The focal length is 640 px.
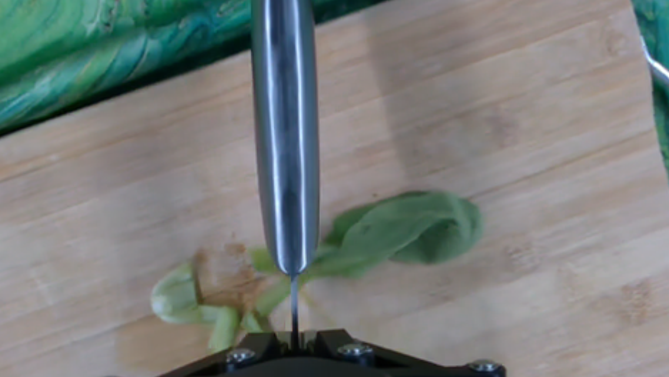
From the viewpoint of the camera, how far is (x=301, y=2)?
0.161 m

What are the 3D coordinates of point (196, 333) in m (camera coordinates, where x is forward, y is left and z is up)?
(0.298, 0.064, -0.067)

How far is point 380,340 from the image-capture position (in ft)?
1.001

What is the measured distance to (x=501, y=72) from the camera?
28.8 centimetres

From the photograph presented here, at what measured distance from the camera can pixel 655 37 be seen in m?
0.309

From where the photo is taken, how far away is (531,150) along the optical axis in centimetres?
29.5

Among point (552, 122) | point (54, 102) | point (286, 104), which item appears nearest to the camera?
point (286, 104)

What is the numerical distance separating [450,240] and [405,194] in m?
0.029

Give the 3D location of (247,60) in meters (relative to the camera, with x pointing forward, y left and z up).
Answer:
(0.278, 0.038, 0.056)

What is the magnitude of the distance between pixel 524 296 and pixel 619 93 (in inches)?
3.98

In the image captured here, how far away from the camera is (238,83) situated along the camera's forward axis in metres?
0.280

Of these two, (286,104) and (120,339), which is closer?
(286,104)

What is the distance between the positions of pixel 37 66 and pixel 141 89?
4.9cm

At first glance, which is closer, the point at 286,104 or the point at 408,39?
the point at 286,104

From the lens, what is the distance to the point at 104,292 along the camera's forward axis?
0.291 m

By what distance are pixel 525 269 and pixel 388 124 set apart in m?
0.093

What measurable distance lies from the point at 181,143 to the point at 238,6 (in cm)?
6.5

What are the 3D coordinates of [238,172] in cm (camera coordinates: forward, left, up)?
(28.6, 4.3, 0.7)

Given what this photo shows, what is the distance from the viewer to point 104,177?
0.282m

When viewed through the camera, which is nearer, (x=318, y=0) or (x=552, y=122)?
(x=318, y=0)

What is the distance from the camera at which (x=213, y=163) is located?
0.933ft

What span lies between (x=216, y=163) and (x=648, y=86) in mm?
197

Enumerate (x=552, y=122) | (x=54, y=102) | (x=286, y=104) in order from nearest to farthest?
(x=286, y=104), (x=54, y=102), (x=552, y=122)
